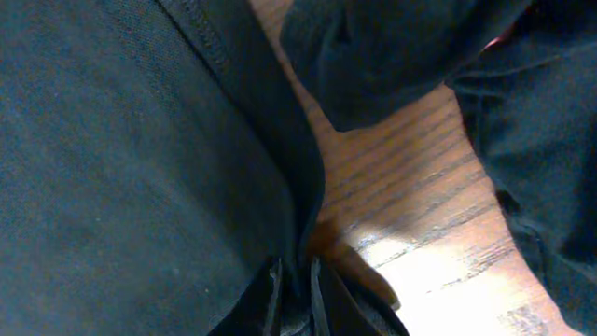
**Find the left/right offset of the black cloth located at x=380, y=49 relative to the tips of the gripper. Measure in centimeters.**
1.8 to the right

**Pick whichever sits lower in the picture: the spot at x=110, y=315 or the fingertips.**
the spot at x=110, y=315

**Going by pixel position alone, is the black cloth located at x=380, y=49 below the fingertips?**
no

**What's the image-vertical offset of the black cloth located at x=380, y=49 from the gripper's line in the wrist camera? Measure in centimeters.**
6.7 up

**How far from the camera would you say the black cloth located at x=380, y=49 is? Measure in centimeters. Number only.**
6.3

